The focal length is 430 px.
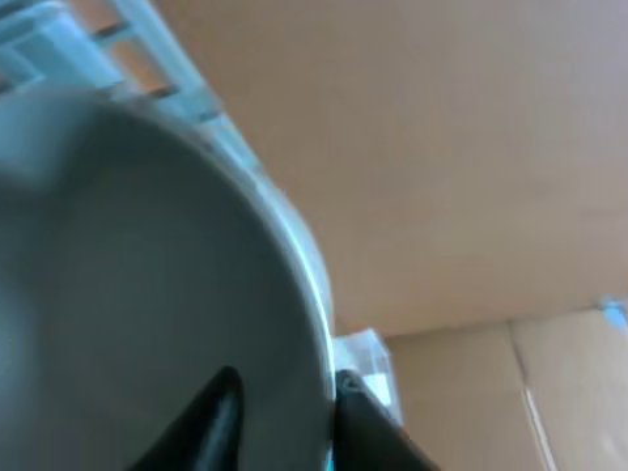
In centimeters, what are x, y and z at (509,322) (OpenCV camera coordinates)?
(57.8, 25.9, 129.8)

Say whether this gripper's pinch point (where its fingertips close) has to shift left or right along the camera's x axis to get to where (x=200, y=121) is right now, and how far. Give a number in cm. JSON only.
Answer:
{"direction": "left", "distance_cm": 7.5}

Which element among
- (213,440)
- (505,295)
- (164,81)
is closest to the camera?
(213,440)

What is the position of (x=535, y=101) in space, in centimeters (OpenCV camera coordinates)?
(26.4, -16.0, 52.5)

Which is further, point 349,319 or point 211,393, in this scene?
point 349,319

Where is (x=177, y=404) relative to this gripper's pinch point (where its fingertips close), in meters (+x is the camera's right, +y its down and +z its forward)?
(-0.035, 0.019, 0.035)

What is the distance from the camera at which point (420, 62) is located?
460 mm

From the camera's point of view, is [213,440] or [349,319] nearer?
[213,440]

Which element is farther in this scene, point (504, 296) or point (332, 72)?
point (504, 296)

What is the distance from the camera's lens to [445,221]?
0.75 metres

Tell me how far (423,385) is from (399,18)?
1.13 meters

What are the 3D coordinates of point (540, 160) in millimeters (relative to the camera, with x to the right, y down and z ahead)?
(322, -107, 626)

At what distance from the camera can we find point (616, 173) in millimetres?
674

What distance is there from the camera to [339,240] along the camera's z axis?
77.3 cm

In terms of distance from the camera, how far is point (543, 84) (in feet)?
1.65

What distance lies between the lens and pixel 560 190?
70.0 cm

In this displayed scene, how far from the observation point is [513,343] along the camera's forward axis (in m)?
1.27

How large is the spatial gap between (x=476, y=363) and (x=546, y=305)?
0.26 m

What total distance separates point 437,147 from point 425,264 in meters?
0.38

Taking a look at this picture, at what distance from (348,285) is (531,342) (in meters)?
0.65

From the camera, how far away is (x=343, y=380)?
8.5 centimetres

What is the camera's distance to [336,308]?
1072 millimetres

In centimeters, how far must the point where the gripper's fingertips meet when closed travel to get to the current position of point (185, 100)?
24.6

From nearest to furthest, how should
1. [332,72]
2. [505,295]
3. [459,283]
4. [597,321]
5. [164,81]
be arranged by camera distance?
1. [164,81]
2. [332,72]
3. [459,283]
4. [505,295]
5. [597,321]

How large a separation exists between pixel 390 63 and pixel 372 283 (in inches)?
22.95

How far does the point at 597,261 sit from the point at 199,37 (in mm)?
944

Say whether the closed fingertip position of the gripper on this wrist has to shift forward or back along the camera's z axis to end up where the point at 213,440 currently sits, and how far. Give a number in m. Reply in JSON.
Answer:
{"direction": "back", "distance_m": 0.030}
